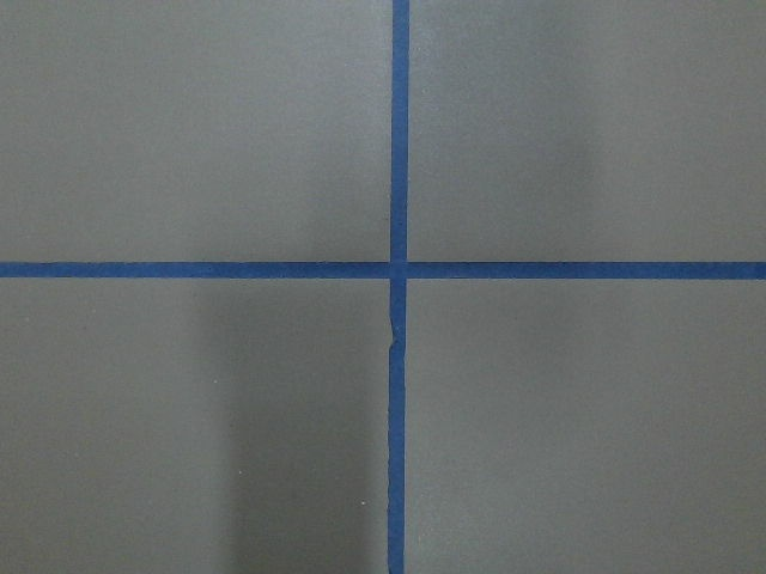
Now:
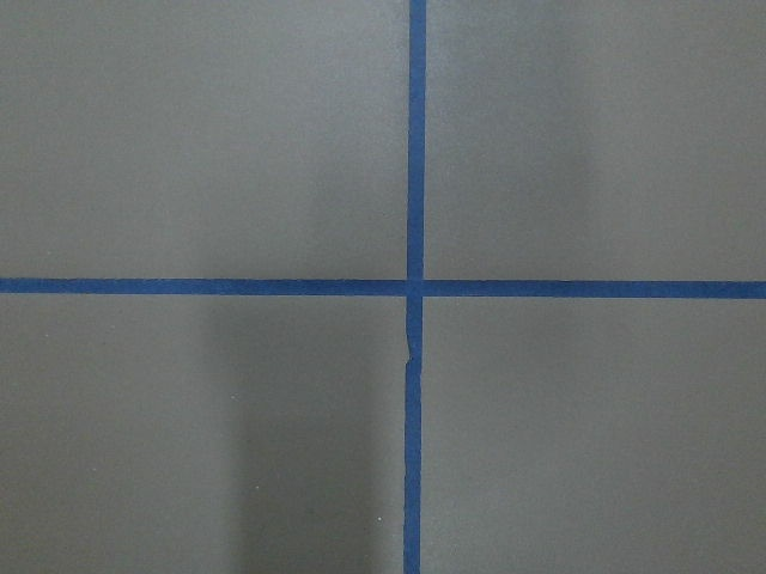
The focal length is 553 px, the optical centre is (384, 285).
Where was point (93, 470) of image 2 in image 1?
[74, 456]
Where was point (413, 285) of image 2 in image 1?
[396, 267]
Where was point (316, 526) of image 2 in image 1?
[299, 511]
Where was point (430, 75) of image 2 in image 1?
[413, 54]
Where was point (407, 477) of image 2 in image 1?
[391, 462]
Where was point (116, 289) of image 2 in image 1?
[97, 273]
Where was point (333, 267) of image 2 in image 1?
[315, 249]
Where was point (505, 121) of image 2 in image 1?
[490, 100]
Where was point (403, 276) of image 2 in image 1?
[386, 258]
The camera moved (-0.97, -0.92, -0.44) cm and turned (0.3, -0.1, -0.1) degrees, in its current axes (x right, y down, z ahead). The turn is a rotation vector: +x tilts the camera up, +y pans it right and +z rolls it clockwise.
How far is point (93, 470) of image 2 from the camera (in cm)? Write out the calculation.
Same point in image 1: (74, 456)
Lens distortion: small
Corrected for the turn = (74, 456) rotated by (-0.3, 0.1, 0.1) degrees = (74, 458)
Disparity in x = 74 − 93 = -19 px
Pixels from centre = 74 − 384 = -310 px
Depth = (focal length × move right − pixels from centre × move ahead) / disparity = (553 × (-0.97) − (-310) × (-0.44)) / (-19) = (-536.41 − 136.4) / (-19) = -672.81 / (-19) = 35.4 cm
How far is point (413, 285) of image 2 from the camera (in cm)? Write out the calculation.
Same point in image 1: (396, 267)
Lens distortion: small
Corrected for the turn = (396, 267) rotated by (-0.3, 0.1, 0.1) degrees = (397, 270)
Disparity in x = 397 − 413 = -16 px
Pixels from centre = 397 − 384 = 13 px
Depth = (focal length × move right − pixels from centre × move ahead) / disparity = (553 × (-0.97) − 13 × (-0.44)) / (-16) = (-536.41 − (-5.72)) / (-16) = -530.69 / (-16) = 33.2 cm
